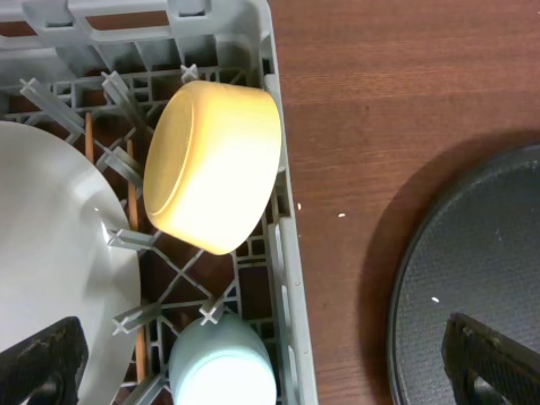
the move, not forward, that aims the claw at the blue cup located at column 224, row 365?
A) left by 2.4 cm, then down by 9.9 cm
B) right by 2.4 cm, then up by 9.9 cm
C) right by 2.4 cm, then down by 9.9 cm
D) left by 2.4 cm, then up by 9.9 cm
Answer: A)
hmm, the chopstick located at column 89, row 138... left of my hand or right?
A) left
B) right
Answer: A)
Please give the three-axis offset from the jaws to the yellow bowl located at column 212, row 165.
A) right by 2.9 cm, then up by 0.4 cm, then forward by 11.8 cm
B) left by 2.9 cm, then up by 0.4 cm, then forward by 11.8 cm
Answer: B)
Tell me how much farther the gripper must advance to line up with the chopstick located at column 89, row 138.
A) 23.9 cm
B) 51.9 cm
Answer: A)
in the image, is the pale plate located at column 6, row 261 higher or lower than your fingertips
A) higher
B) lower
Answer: A)
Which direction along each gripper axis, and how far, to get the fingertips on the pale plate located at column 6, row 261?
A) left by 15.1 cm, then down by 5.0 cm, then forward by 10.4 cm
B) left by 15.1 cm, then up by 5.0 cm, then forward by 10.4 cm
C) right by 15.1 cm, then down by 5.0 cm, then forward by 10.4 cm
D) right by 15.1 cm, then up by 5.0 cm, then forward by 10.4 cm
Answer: A)
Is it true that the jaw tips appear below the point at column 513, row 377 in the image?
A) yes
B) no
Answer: B)
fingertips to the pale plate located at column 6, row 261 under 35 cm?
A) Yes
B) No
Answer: A)
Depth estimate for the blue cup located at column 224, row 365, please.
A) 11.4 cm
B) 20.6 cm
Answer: B)
